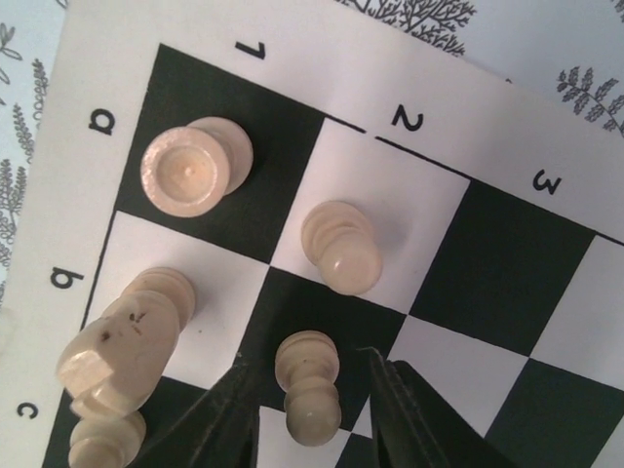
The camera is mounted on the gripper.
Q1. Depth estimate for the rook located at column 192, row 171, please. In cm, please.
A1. From where the picture was taken, the rook located at column 192, row 171 is about 6.5 centimetres away.

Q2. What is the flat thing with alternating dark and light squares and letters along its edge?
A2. It's a chessboard.

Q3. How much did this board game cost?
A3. Can't tell from the photo.

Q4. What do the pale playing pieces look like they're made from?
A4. They look like they're made of light-coloured wood.

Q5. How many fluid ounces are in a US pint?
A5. 16 fluid ounces.

